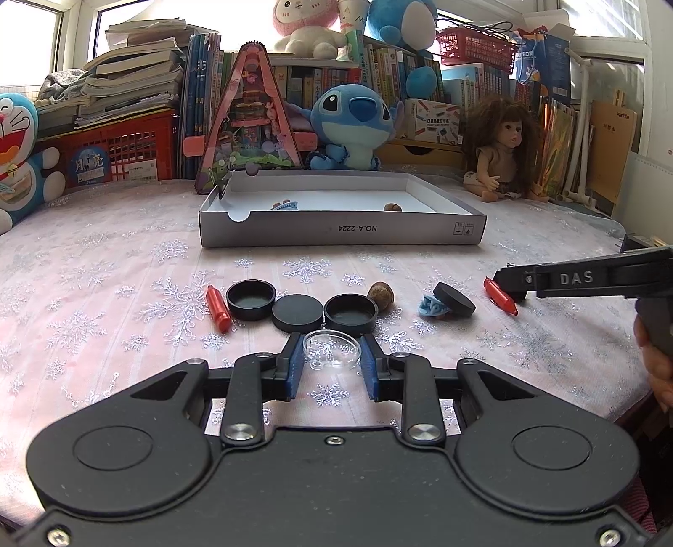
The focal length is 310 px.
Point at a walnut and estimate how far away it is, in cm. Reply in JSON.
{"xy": [380, 293], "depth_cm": 20.7}
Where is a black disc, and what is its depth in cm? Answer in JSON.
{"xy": [454, 298], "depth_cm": 19.9}
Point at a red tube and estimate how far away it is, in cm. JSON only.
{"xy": [218, 309], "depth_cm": 18.8}
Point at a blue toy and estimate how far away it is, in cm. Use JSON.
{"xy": [433, 309], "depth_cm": 20.3}
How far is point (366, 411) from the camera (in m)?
0.136
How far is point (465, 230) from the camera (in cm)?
32.2
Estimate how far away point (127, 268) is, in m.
0.233
